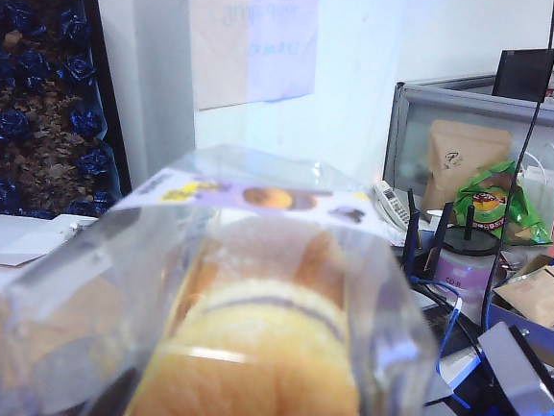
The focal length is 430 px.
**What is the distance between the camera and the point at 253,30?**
30.5 inches from the camera.

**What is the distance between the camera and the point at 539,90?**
61.3 inches from the camera.

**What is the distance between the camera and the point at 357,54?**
39.1 inches from the camera.

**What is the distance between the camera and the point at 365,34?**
38.8 inches from the camera.

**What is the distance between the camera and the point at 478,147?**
43.1 inches from the camera.

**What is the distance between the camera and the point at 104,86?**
27.9 inches from the camera.

